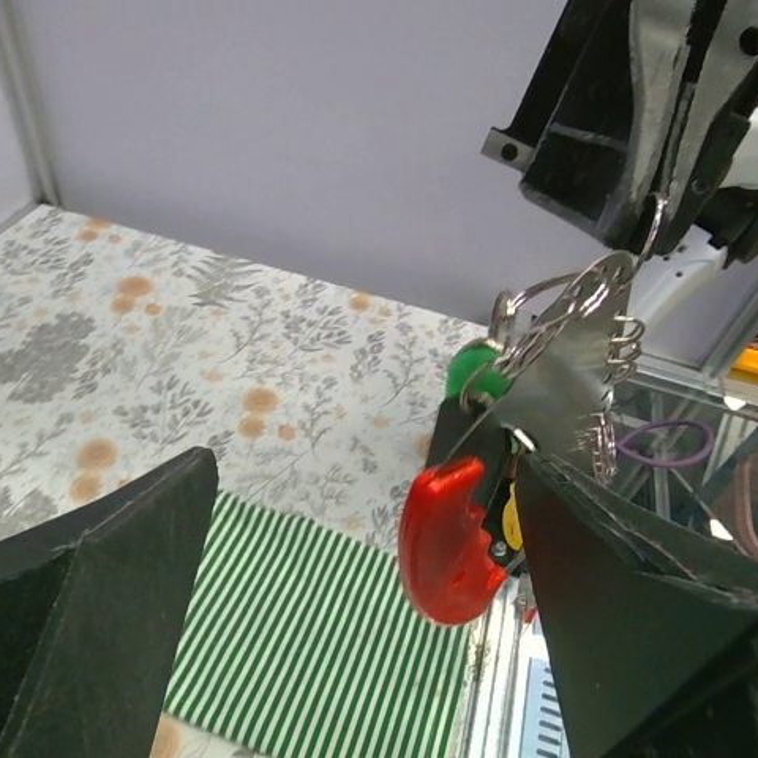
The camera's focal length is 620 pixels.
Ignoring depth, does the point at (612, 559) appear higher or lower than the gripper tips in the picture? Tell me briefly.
In the picture, the point at (612, 559) appears lower than the gripper tips.
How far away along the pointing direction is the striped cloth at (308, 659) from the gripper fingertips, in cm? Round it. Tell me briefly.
Approx. 7 centimetres.
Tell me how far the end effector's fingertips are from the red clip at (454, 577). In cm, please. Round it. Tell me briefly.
I'd put it at 4 centimetres.
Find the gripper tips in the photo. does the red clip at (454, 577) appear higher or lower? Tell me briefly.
The red clip at (454, 577) is lower in the photo.
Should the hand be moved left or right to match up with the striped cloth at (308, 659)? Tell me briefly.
Pretty sure it's left.
